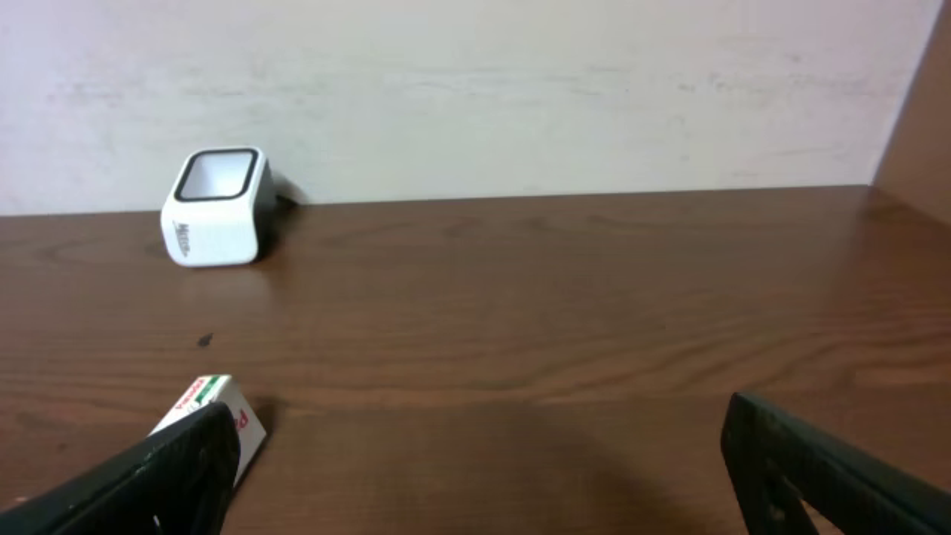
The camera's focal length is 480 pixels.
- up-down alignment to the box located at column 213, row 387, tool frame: down by 100 millimetres
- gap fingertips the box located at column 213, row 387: 225 millimetres
